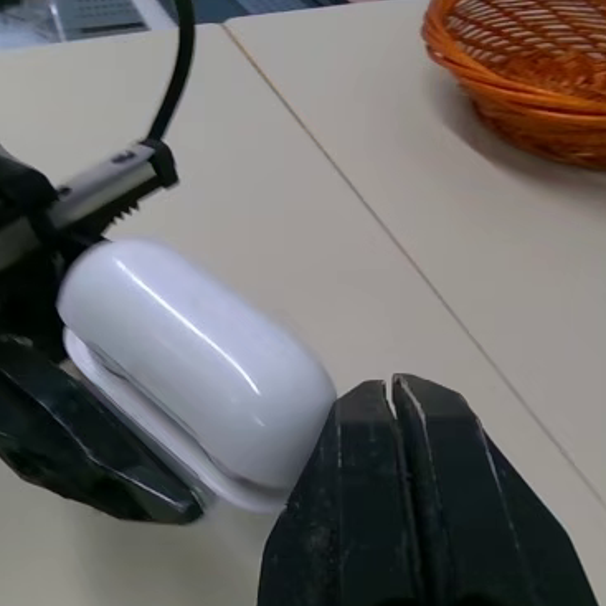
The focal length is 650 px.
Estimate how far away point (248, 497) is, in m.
0.095
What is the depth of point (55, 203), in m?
0.147
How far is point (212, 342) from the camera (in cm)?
9.4
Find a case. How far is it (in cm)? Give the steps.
Position in the image: (195, 359)
Edge pixels: (140, 434), (240, 299)
Apparent size = √((240 − 140)² + (434 − 299)²) = 168 px
True size ≈ 2.6 cm
Distance = focal length × true size ÷ apparent size = 650 × 2.6 ÷ 168 = 10.1 cm
